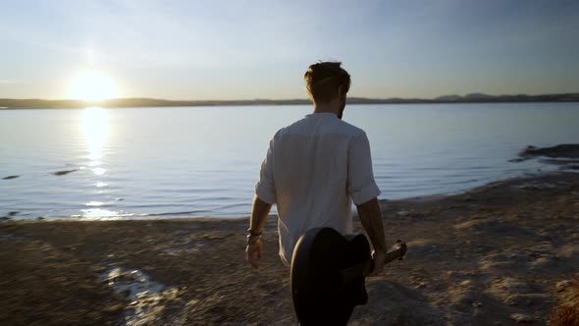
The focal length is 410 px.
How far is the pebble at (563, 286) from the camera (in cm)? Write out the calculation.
Edge pixels: (555, 288), (573, 282)
Actual size: about 21.7 cm
Size in pixels = sqrt((573 - 555)^2 + (288 - 282)^2) = 19 px
Depth = focal length * actual size / size in pixels = 410 * 21.7 / 19 = 468.3 cm
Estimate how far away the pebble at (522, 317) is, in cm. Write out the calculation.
Edge pixels: (510, 316), (534, 319)
Actual size: about 24.8 cm
Size in pixels = sqrt((534 - 510)^2 + (319 - 316)^2) = 24 px
Depth = focal length * actual size / size in pixels = 410 * 24.8 / 24 = 423.7 cm
